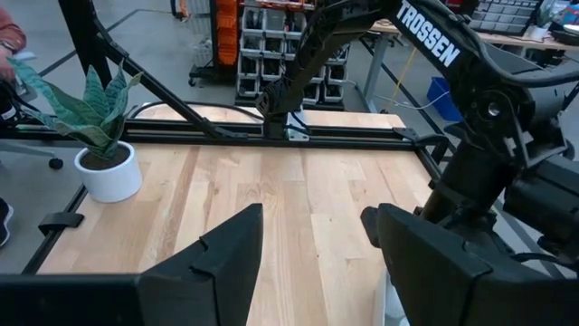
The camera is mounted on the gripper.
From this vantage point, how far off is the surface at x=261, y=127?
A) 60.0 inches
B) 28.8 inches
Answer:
B)
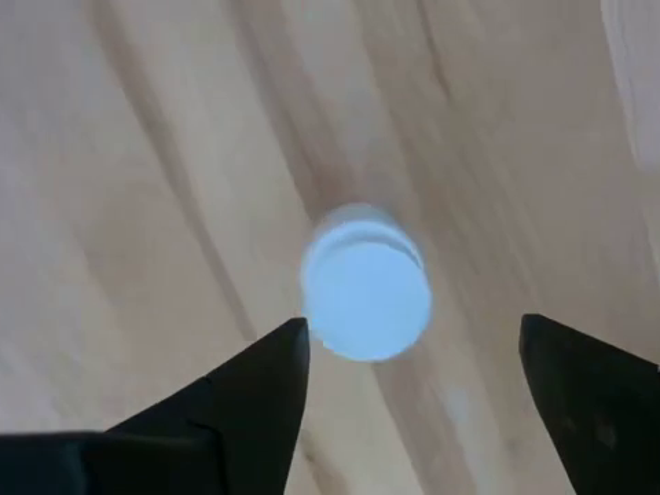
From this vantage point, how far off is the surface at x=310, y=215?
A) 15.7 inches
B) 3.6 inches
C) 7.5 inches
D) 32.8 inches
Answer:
C)
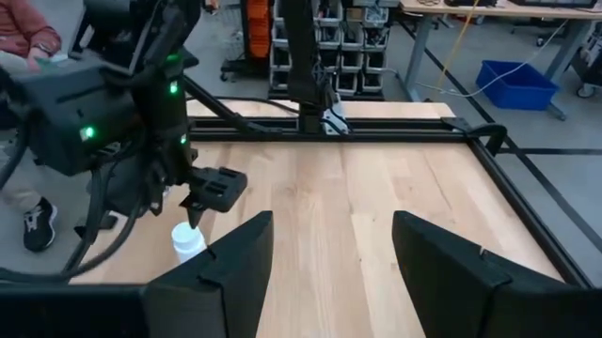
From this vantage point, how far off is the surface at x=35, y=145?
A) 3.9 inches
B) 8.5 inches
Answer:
B)
